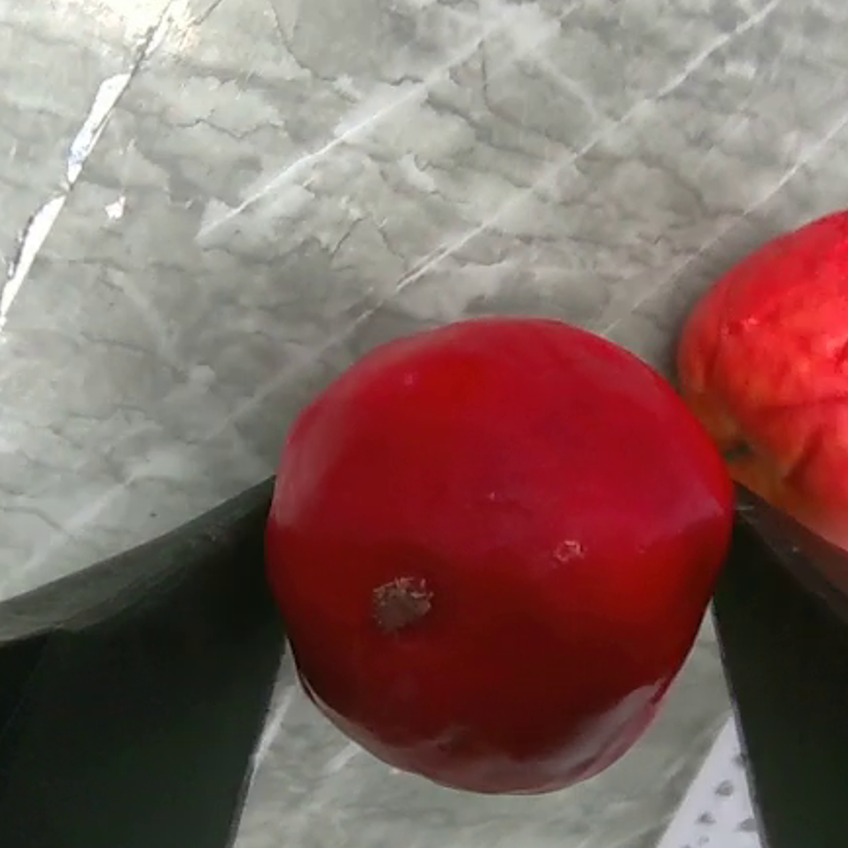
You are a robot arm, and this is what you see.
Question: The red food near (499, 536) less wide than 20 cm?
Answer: Yes

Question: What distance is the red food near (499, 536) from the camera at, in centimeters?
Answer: 9.5

